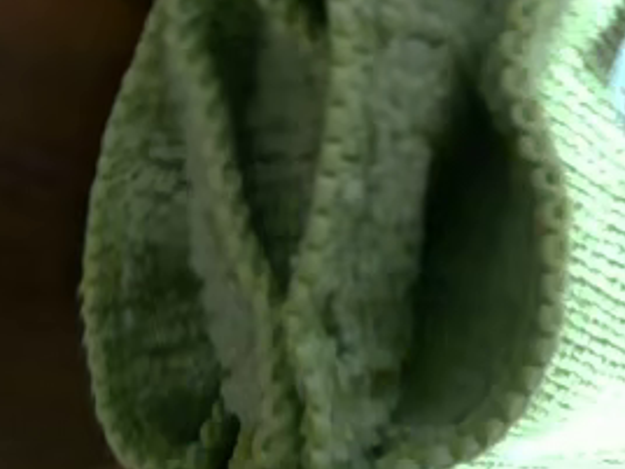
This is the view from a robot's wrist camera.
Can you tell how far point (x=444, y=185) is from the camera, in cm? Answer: 8cm
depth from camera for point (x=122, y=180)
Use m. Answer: 0.08m
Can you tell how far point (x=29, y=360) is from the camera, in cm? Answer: 8cm
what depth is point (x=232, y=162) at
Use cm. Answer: 7cm
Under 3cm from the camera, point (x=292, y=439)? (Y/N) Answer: N
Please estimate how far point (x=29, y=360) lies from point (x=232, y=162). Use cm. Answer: 3cm
